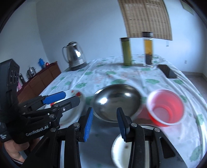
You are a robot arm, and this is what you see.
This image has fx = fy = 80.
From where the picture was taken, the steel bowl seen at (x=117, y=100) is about twenty-three centimetres away.
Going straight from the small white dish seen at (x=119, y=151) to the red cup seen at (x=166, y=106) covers nineteen centimetres.
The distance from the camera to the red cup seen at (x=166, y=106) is eighteen centimetres.
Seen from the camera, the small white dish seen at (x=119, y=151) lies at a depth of twelve centimetres.
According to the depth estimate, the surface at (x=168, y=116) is sixteen centimetres from the camera.
